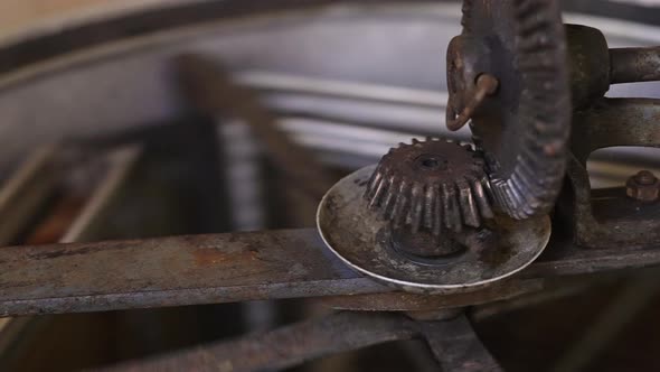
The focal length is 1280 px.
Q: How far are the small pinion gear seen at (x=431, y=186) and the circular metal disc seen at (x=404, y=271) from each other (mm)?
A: 58
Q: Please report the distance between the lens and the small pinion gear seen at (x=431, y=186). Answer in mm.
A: 687
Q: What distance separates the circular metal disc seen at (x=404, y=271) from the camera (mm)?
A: 717
